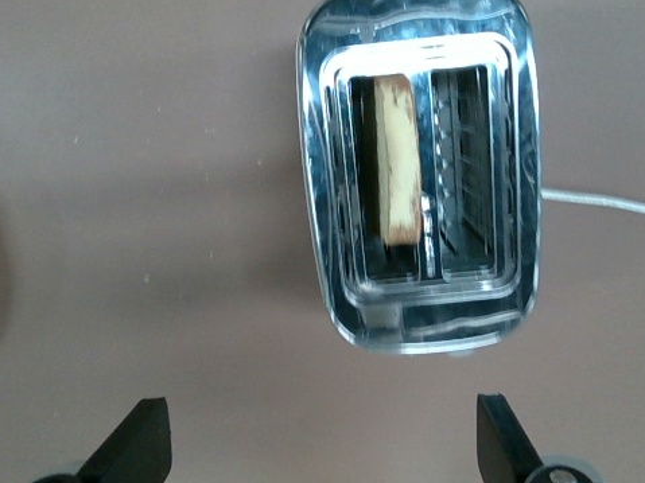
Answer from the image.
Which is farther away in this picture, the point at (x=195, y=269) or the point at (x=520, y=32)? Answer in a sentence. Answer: The point at (x=195, y=269) is deeper.
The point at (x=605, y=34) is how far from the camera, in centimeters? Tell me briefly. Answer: Roughly 46.3 cm.
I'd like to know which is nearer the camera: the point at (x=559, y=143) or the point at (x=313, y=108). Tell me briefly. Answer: the point at (x=313, y=108)
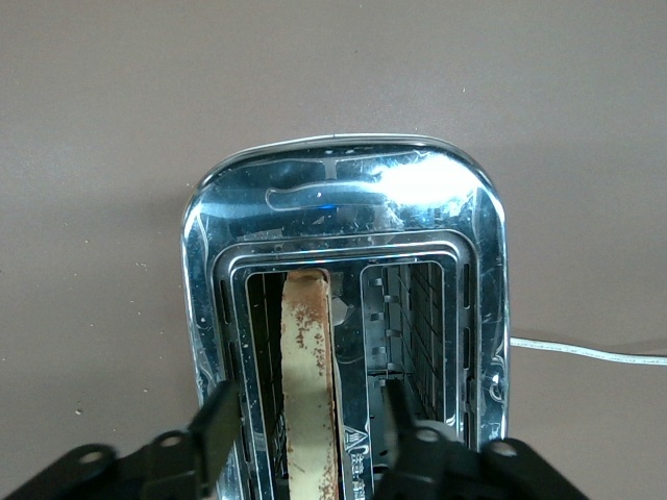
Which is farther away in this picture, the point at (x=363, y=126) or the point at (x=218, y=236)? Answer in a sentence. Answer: The point at (x=363, y=126) is deeper.
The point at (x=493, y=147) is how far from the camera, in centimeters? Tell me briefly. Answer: Roughly 34.4 cm.
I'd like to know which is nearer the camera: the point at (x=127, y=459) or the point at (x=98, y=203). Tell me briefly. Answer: the point at (x=127, y=459)
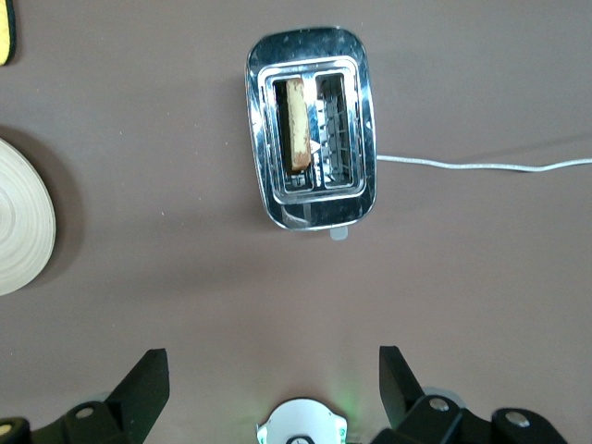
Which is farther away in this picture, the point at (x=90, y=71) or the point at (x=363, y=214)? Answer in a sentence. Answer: The point at (x=90, y=71) is deeper.
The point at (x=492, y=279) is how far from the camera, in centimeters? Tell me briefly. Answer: Roughly 68.7 cm.
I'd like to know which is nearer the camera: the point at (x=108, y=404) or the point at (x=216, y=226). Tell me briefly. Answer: the point at (x=108, y=404)
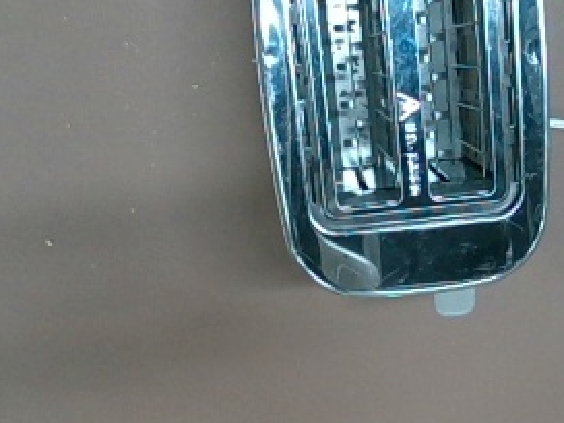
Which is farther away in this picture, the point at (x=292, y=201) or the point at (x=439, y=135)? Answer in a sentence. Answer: The point at (x=439, y=135) is deeper.
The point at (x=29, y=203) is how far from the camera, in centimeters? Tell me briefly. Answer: Roughly 63.7 cm.
